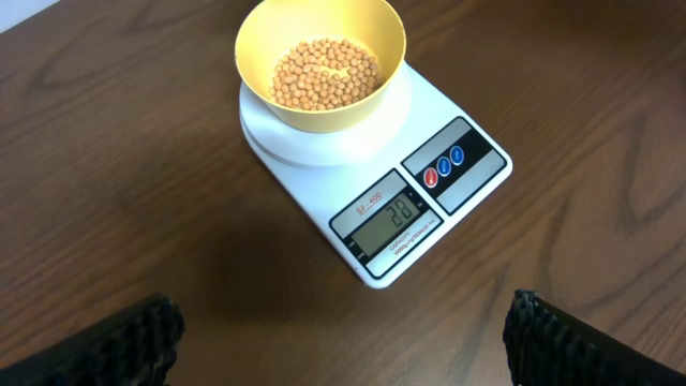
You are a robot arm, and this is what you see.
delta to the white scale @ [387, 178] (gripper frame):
right: 3.2 cm, down: 3.5 cm, forward: 17.4 cm
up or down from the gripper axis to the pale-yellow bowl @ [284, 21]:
up
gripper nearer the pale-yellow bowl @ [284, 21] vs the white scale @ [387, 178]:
white scale
